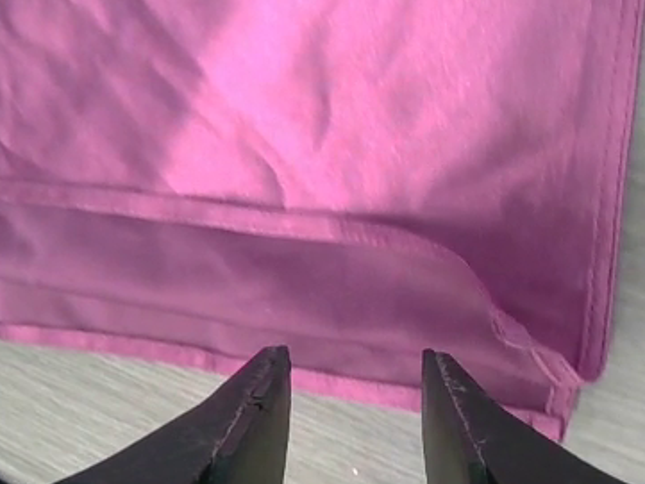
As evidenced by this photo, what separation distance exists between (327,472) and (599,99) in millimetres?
154

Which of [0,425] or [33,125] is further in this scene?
[0,425]

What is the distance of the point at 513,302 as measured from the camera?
19.9 centimetres

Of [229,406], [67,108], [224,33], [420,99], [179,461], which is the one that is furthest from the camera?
[67,108]

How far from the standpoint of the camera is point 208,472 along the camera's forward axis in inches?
3.19

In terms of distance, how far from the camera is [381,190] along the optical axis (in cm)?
21.2

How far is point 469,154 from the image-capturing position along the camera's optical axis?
19.8 cm

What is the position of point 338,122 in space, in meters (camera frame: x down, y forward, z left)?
(-0.036, 0.213, -0.005)

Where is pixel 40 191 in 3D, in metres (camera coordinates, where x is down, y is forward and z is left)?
(-0.019, 0.273, 0.107)

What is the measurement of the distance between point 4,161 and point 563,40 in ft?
0.694

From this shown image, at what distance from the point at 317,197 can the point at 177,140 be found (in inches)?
2.12

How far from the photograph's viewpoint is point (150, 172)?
0.249 meters

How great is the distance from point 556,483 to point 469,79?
140 mm

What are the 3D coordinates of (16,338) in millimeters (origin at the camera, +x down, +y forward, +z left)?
(40, 294, 126)

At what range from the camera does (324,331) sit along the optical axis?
229 mm

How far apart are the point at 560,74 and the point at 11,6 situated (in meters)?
0.194

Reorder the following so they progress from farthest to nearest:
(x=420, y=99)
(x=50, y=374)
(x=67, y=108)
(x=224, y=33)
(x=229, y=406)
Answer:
1. (x=50, y=374)
2. (x=67, y=108)
3. (x=224, y=33)
4. (x=420, y=99)
5. (x=229, y=406)

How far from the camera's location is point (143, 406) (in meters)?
0.278

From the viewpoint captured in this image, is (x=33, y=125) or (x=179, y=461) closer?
(x=179, y=461)

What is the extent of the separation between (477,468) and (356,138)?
0.472ft

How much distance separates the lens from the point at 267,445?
11.2cm

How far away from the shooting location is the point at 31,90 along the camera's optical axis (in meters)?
0.265

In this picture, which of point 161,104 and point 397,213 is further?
point 161,104
